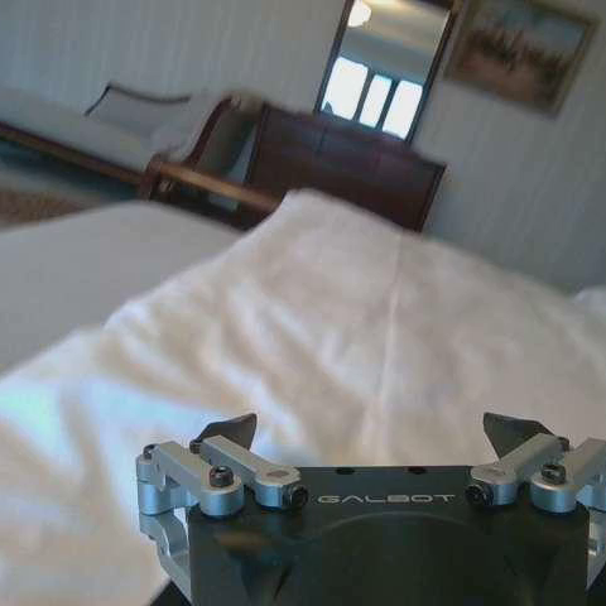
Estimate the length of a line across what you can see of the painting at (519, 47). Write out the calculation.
True span ≈ 79.7 cm
Opposite edges: (461, 27), (578, 68)
Span in pixels = sqrt((578 - 461)^2 + (68 - 27)^2) = 124 px
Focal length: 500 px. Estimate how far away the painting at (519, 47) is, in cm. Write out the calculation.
Depth = focal length * true span / span in pixels = 500 * 79.7 / 124 = 321.4 cm
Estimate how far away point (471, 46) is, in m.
3.183
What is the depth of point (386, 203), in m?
3.072
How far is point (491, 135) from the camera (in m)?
3.342
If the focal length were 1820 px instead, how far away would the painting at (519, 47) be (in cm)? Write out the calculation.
Depth = focal length * true span / span in pixels = 1820 * 79.7 / 124 = 1169.8 cm
